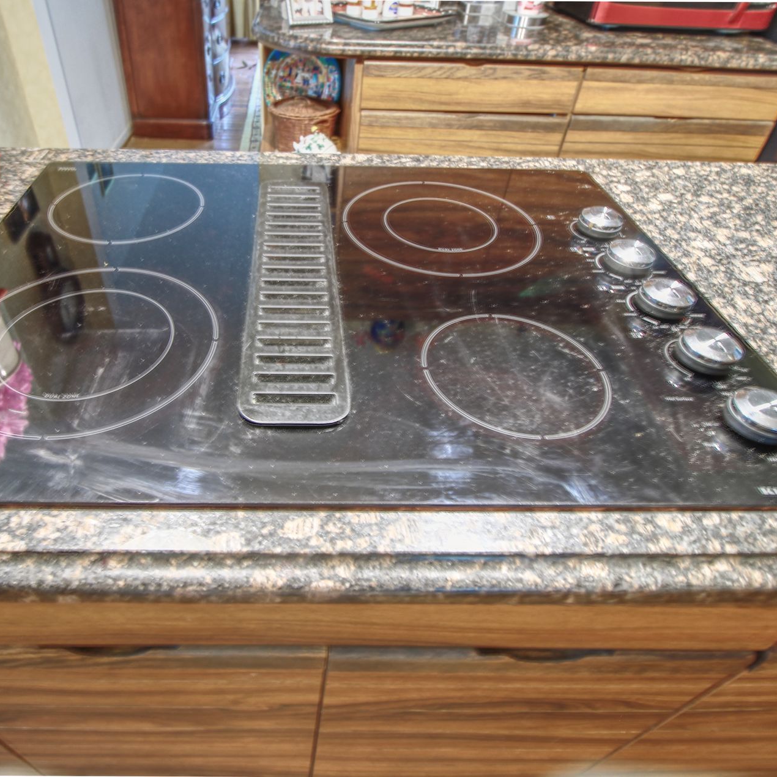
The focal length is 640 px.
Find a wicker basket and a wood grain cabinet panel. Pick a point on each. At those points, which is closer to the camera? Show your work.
Wicker basket: at (301, 120), depth ≈ 177.3 cm
Wood grain cabinet panel: at (331, 628), depth ≈ 49.5 cm
Comparison: 49.5 < 177.3
Closer: wood grain cabinet panel
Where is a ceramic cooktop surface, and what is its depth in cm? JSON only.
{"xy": [325, 353], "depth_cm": 55.4}
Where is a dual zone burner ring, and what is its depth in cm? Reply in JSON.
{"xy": [101, 391], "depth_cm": 52.9}
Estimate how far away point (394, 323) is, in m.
0.60
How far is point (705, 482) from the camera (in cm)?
46.8
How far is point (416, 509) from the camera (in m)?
0.45
